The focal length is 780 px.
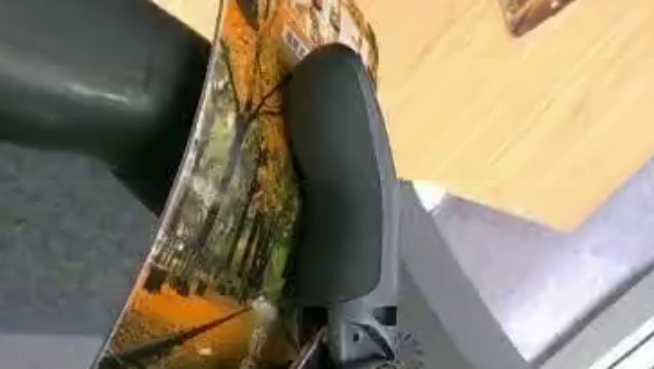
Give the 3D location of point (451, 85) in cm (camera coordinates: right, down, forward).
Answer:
(6.6, -5.2, 42.0)

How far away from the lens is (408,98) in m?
0.41

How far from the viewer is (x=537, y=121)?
0.49m

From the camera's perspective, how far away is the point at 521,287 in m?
2.76

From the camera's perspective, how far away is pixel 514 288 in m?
2.74

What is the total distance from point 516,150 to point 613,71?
7.6cm

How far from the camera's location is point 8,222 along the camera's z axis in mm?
1323

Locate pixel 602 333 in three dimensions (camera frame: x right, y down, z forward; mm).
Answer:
(1192, 650, 3329)

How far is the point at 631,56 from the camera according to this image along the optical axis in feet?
1.61

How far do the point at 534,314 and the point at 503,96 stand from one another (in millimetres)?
2708

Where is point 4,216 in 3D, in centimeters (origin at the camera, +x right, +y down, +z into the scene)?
(-54.4, 5.6, 131.0)

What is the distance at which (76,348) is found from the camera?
1641mm

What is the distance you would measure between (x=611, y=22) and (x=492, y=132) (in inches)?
3.54

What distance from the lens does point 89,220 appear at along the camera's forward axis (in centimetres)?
140.9

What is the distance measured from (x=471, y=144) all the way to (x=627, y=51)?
0.11 m

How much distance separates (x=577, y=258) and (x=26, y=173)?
211.5 centimetres

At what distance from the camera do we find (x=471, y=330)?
4.328 feet
